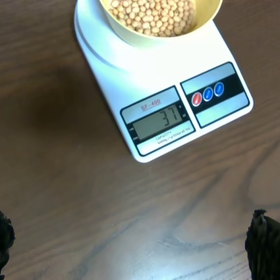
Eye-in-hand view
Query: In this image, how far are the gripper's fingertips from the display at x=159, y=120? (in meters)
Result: 0.186
